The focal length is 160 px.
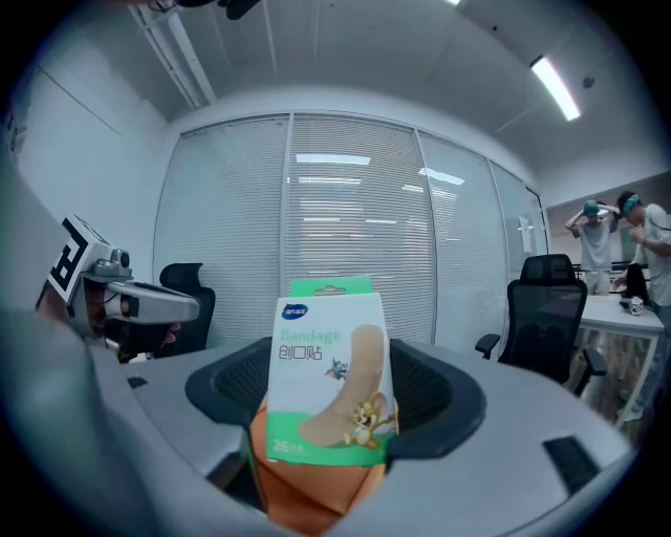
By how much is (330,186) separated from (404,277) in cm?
81.2

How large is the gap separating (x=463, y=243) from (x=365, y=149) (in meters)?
1.133

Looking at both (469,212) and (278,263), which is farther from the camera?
(469,212)

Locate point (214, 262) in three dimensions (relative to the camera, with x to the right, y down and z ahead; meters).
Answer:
(-0.810, -0.011, 0.910)

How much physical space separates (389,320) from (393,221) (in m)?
0.690

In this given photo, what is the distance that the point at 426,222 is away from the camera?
1094 mm

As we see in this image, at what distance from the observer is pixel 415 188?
3.604ft

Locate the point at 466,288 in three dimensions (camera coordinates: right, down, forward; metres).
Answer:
(1.116, 0.210, 1.122)

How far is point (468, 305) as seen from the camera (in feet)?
3.681

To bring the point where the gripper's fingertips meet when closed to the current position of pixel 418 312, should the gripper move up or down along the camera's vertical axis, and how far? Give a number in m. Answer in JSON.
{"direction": "down", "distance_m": 0.296}

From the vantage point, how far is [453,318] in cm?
109.5

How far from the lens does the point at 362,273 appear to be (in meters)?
1.021

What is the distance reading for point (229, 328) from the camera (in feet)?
2.963

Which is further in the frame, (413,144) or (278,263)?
(413,144)

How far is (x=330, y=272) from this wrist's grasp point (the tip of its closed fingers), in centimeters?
89.2

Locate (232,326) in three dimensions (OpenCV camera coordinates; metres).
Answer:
(-0.688, 0.416, 0.907)

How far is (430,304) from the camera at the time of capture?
1072 millimetres

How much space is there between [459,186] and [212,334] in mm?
2369

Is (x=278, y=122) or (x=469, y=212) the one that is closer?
(x=278, y=122)

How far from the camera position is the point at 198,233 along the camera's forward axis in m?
0.899

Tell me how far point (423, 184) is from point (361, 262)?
845 mm

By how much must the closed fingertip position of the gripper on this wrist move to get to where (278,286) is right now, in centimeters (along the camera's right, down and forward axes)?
(-35.3, 8.8, 85.3)

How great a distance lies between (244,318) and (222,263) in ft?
1.272

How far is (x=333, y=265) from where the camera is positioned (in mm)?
1002

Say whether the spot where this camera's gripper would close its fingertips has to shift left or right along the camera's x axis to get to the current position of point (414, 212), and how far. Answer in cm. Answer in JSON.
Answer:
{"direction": "right", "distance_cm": 60.1}
